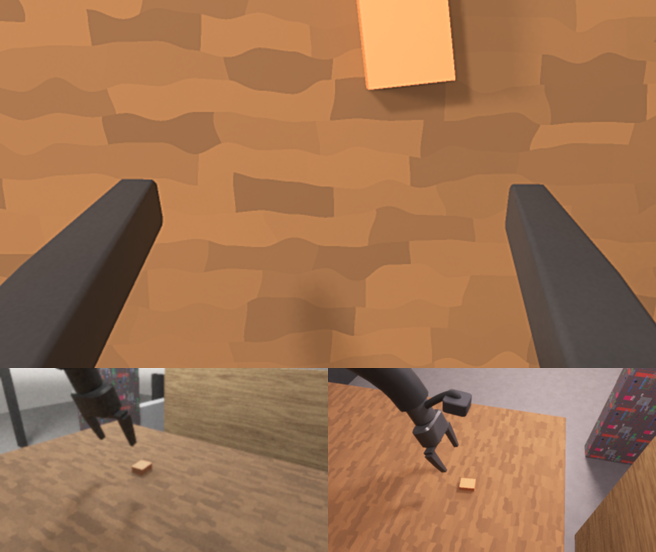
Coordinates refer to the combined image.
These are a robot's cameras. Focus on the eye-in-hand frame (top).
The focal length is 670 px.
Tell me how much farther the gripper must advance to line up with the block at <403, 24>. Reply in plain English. 6.9 cm in the pointing direction.
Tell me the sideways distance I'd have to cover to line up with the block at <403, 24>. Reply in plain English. 1.6 cm right or so.
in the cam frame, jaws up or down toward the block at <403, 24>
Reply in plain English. In the picture, up.
